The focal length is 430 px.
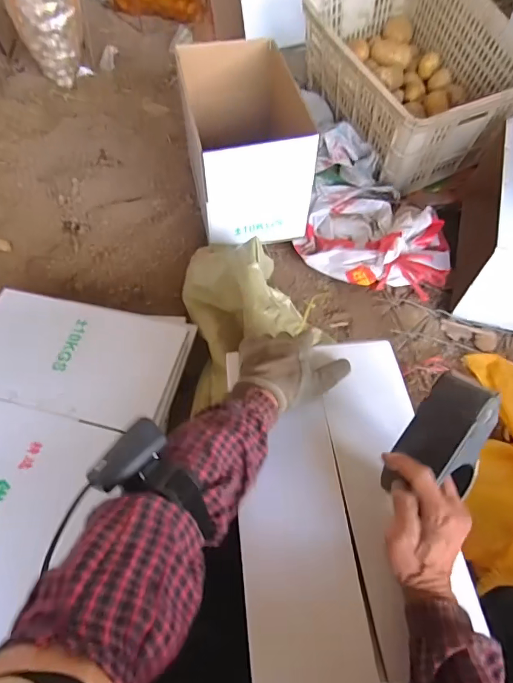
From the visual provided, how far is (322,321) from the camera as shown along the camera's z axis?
39.44 inches

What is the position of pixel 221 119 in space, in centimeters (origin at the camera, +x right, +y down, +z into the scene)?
(-9.4, -58.8, 114.0)

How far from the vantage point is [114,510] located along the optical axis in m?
0.334

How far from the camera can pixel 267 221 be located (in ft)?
3.362

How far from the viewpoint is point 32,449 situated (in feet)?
2.450

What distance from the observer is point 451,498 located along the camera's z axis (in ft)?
1.410

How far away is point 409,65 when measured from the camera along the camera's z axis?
1.253 meters

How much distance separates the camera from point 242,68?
1.070 m

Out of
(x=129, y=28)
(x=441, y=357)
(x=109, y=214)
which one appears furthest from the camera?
(x=129, y=28)

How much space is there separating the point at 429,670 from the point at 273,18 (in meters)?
1.599

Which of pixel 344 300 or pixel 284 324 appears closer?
pixel 284 324

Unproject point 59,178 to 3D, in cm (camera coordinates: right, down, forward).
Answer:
(-54.6, -45.2, 119.4)

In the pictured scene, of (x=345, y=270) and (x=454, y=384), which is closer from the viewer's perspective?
(x=454, y=384)

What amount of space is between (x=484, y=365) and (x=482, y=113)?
0.603 metres

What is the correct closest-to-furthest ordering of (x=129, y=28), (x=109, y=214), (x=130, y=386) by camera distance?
(x=130, y=386), (x=109, y=214), (x=129, y=28)

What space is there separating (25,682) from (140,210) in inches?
43.12

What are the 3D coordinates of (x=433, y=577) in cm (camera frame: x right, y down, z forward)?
(16.7, 22.3, 40.7)

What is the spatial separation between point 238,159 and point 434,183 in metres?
0.642

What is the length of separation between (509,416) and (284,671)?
66.6cm

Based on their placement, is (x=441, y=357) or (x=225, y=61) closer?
(x=441, y=357)

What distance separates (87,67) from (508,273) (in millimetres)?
1433

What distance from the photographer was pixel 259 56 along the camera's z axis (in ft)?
3.479

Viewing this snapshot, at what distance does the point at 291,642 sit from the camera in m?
0.444
